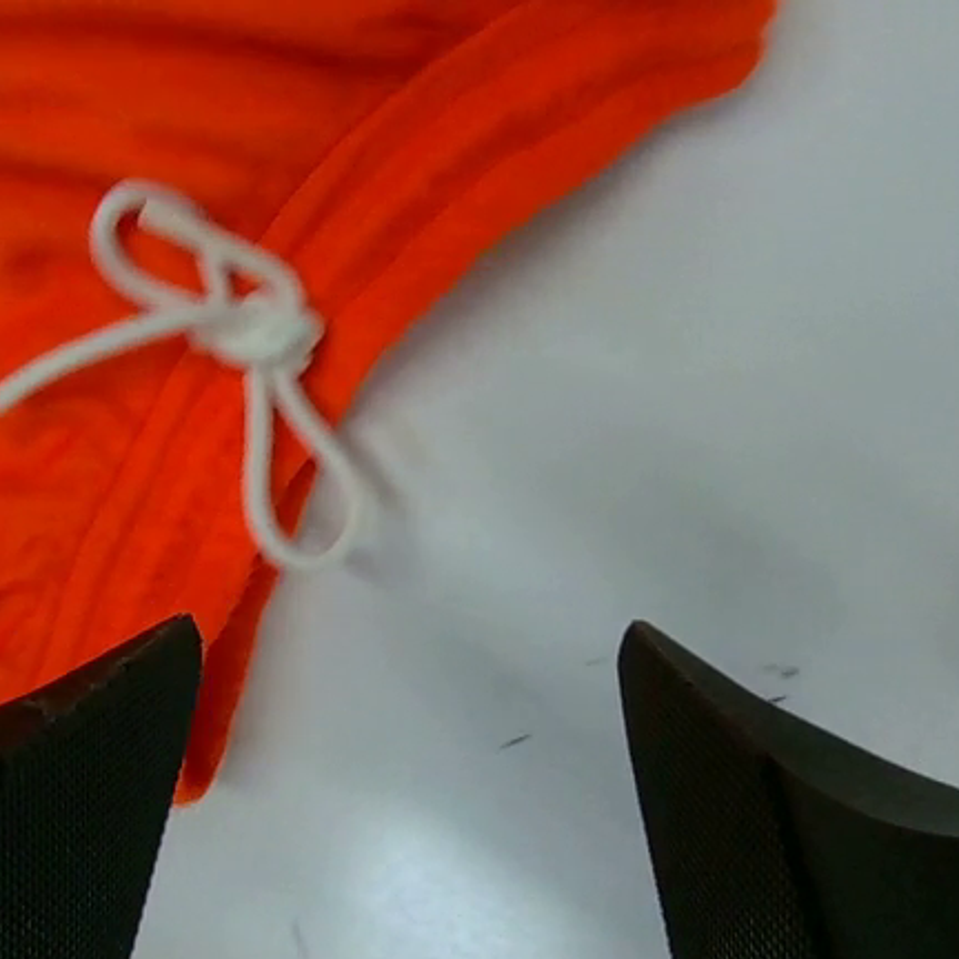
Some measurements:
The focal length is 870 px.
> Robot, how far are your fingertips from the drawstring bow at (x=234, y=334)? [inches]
4.7 in away.
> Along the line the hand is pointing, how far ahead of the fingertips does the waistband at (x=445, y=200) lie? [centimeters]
13.3 cm or so.
